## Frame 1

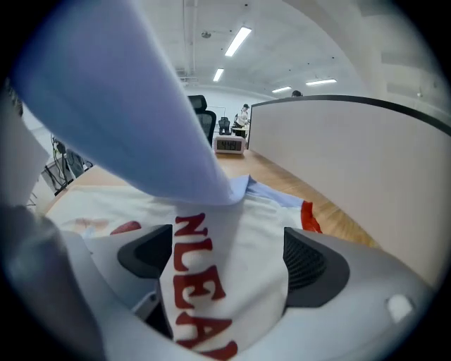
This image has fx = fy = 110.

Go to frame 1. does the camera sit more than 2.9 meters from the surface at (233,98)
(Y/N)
Y
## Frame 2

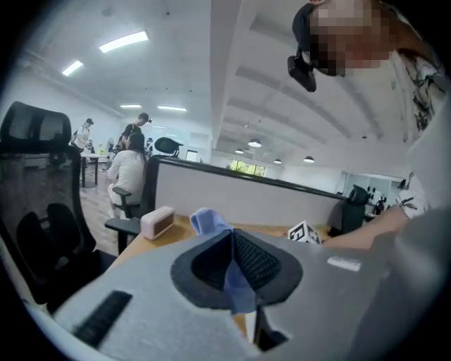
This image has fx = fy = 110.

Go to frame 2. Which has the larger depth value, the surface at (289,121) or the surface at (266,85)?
the surface at (289,121)
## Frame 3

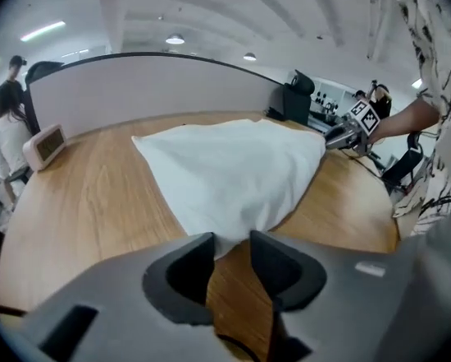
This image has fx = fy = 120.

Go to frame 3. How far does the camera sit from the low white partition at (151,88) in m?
0.356 meters
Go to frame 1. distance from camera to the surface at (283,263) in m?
0.092 meters
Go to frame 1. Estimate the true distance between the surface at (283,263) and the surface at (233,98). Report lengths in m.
6.100 meters
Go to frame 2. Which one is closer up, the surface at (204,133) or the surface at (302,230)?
the surface at (302,230)
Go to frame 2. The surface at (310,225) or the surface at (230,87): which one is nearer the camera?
the surface at (310,225)
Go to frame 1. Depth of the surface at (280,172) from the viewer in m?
0.327 meters
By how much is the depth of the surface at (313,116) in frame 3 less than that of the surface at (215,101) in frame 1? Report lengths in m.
3.191 meters
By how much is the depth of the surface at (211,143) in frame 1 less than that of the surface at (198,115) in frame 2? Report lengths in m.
3.601 meters
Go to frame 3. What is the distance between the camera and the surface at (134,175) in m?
0.169 meters
